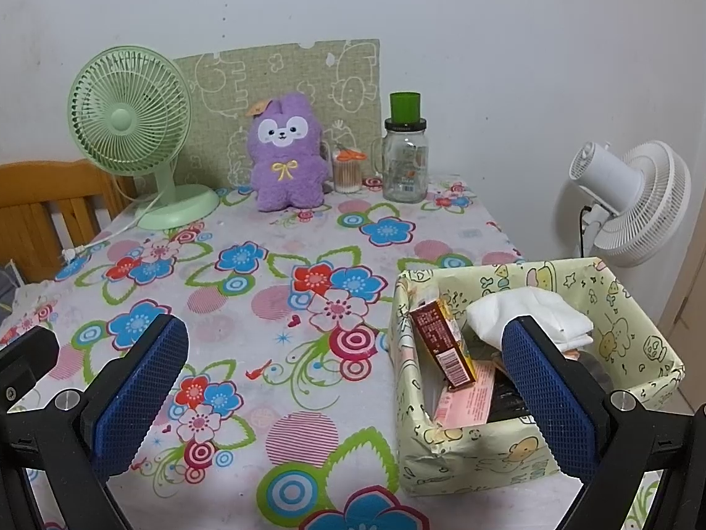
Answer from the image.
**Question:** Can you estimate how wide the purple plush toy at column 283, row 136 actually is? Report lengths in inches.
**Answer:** Looks like 5.0 inches.

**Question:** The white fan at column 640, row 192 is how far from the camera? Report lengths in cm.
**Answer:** Its depth is about 60.6 centimeters.

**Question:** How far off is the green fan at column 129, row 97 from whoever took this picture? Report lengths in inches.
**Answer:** Close to 19.4 inches.

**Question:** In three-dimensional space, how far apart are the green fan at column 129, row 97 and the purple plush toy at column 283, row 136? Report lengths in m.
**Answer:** Just about 0.277 meters.

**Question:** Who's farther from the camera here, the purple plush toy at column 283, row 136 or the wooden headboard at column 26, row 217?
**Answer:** The wooden headboard is farther.

